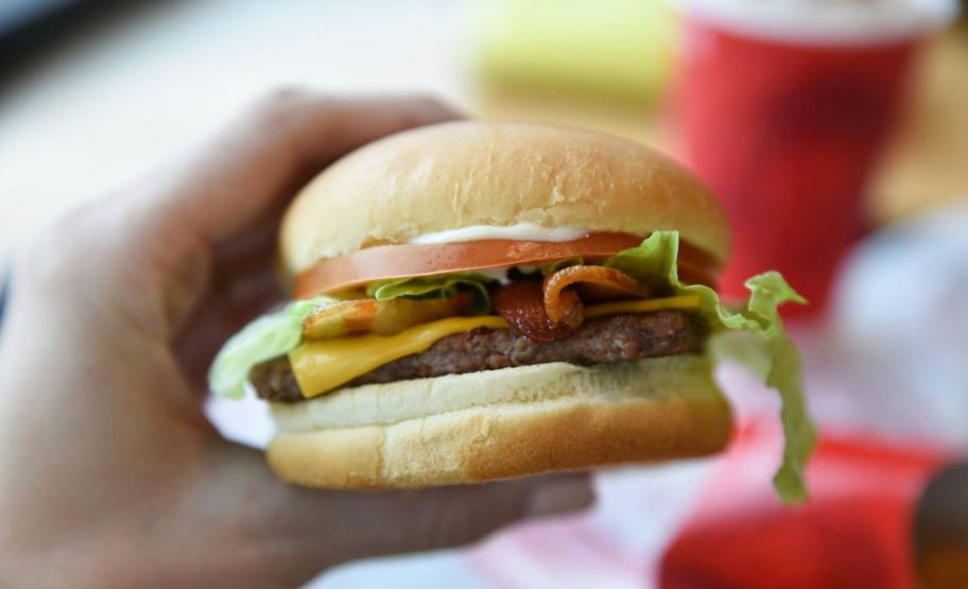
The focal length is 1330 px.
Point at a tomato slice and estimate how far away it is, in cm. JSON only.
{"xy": [479, 260], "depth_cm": 28.9}
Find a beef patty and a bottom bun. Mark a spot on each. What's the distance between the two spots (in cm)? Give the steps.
Beef patty: pixel (514, 351), depth ≈ 29.4 cm
Bottom bun: pixel (501, 426), depth ≈ 28.4 cm
Difference across the image ≈ 1.6 cm
Depth difference = 29.4 − 28.4 = 1.0 cm
Distance = √(difference across the image² + depth difference²) = √(1.6² + 1.0²) = 1.9 cm
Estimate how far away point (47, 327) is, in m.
0.316
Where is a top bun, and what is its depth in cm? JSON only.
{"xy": [497, 191], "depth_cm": 28.8}
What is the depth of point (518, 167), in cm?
29.0
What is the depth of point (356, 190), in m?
0.303
